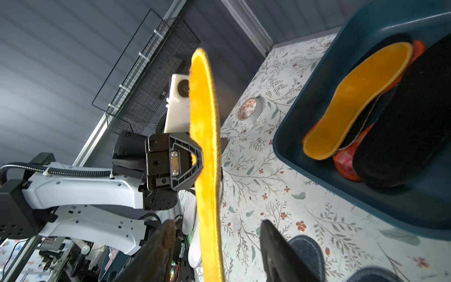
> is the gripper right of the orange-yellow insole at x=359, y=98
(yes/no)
no
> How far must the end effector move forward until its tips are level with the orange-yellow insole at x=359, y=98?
20.6 cm
